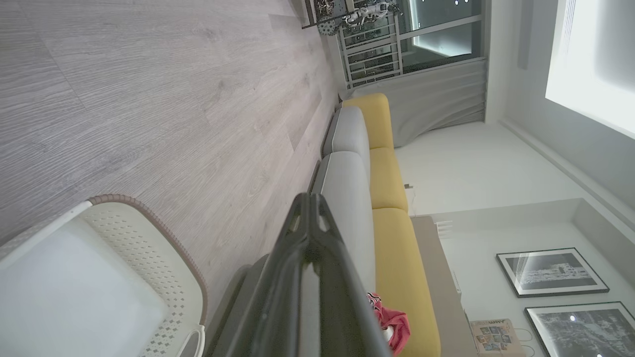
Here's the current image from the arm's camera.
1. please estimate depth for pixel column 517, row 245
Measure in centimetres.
Somewhere near 217.7 centimetres.
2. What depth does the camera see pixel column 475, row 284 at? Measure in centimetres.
The camera is 196.8 centimetres from pixel column 475, row 284.
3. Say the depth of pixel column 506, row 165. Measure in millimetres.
Somewhere near 2766 millimetres.
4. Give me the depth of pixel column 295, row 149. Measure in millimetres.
1537 millimetres or so.
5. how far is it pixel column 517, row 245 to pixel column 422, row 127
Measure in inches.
Somewhere around 82.7 inches.
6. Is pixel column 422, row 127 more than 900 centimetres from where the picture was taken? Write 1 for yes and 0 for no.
0
